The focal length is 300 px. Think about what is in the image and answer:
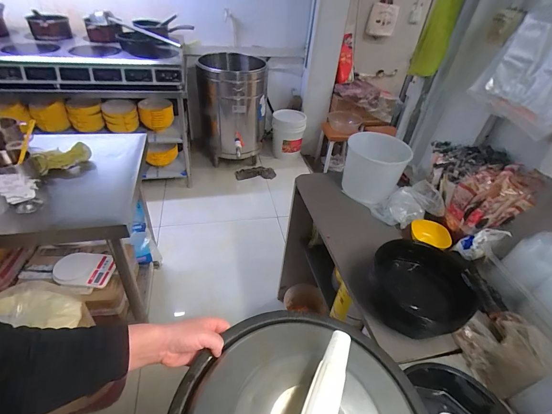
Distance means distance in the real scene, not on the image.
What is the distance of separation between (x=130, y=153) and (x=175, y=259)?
0.90 m

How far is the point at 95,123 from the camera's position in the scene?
6.043ft

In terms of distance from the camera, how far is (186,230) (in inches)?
77.17

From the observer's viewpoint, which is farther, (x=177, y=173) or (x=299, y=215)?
(x=177, y=173)

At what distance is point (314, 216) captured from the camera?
1.19 m

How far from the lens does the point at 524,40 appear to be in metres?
0.78

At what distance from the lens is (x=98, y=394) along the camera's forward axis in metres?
1.08

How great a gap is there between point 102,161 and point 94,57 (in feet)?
2.69

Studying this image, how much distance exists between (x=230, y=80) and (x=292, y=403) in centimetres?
210.0

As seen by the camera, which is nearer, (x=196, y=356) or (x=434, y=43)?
(x=196, y=356)

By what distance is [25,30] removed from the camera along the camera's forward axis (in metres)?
1.75

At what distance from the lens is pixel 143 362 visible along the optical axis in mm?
415

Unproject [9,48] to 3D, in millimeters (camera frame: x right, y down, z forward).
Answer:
(-1534, -915, 1708)

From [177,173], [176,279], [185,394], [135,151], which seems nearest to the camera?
[185,394]

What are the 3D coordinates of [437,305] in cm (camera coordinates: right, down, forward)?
(36.6, 22.2, 67.2)

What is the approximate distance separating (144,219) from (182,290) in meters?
0.61

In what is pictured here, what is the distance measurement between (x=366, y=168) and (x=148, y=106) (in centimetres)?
151.0

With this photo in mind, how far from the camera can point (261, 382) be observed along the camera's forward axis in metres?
0.41

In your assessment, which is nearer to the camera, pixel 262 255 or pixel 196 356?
pixel 196 356

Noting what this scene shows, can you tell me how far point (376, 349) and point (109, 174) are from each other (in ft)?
3.48

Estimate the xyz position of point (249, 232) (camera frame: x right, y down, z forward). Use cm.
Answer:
(-17.6, 16.9, 200.1)

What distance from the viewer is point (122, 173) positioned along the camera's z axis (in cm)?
112.3

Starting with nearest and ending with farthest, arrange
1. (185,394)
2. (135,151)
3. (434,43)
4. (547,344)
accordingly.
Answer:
(185,394) → (547,344) → (434,43) → (135,151)
